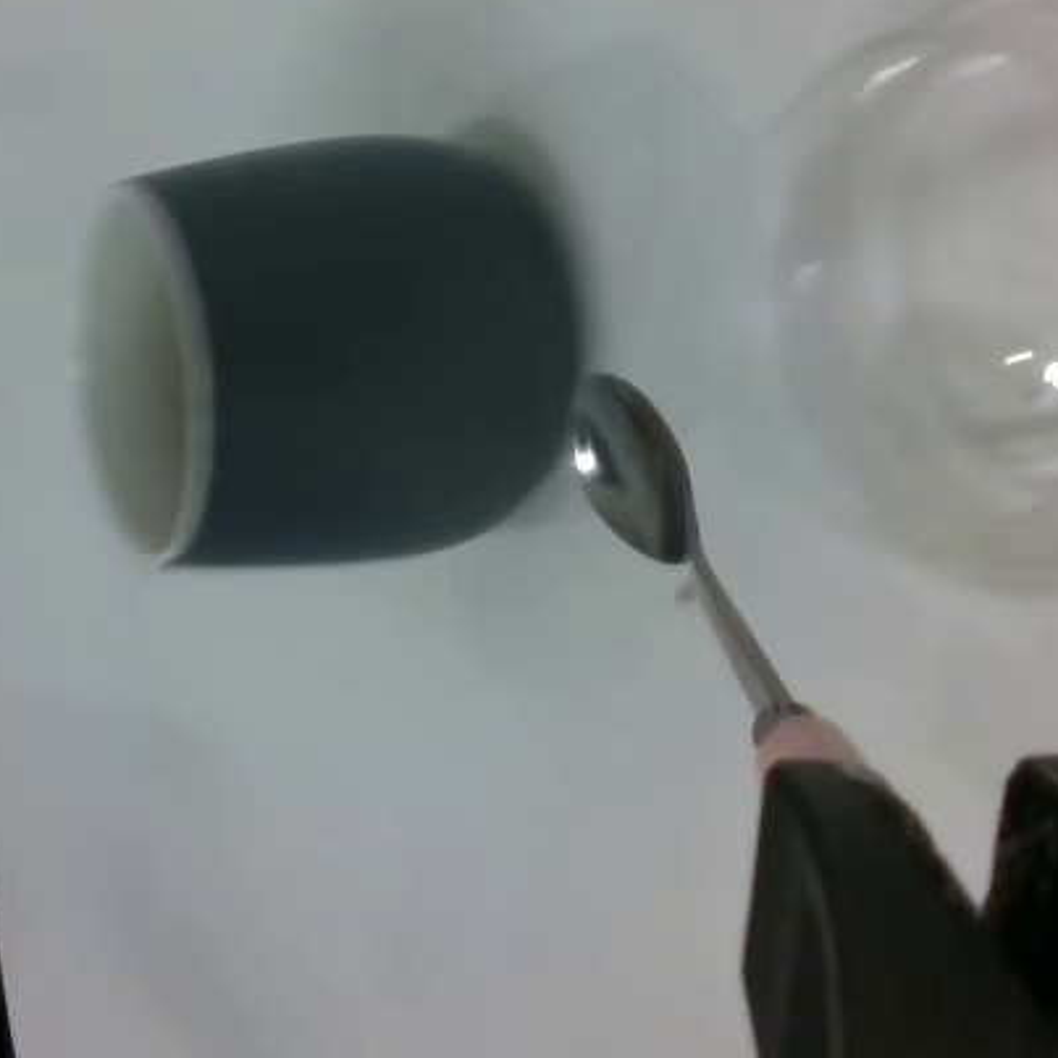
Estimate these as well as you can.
The cup: how wide in mm? Format: JSON
Answer: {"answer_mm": 109}
